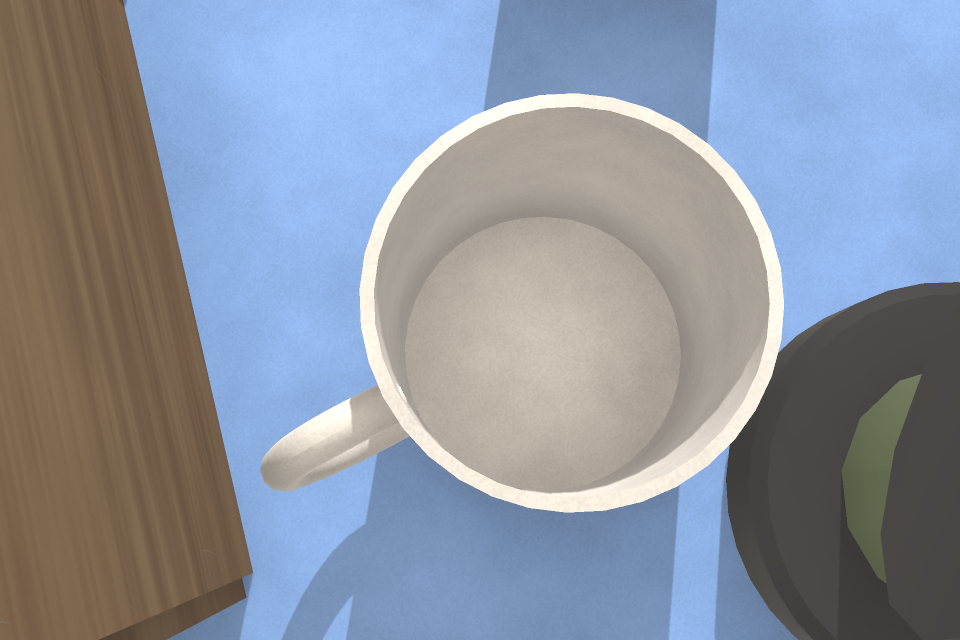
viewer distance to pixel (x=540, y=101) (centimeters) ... 23.3
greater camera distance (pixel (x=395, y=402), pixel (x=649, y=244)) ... pixel (x=649, y=244)
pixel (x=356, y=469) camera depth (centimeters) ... 32.5
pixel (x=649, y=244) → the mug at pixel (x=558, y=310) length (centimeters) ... 3.5
